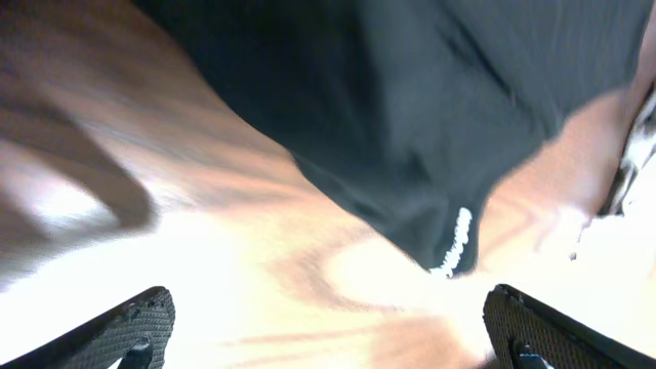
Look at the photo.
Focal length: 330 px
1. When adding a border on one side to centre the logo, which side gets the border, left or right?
Right.
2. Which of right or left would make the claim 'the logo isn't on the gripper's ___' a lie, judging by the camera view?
Right.
